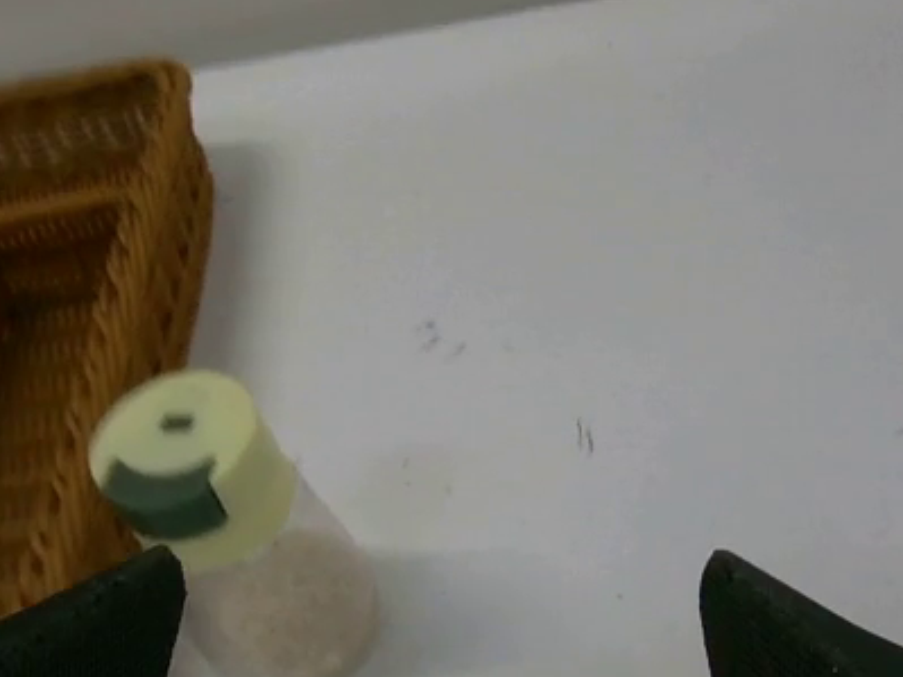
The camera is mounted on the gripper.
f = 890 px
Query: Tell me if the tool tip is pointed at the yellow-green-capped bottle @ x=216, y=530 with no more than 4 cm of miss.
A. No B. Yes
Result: A
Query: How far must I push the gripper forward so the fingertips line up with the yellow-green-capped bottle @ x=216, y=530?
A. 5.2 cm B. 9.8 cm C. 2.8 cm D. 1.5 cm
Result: A
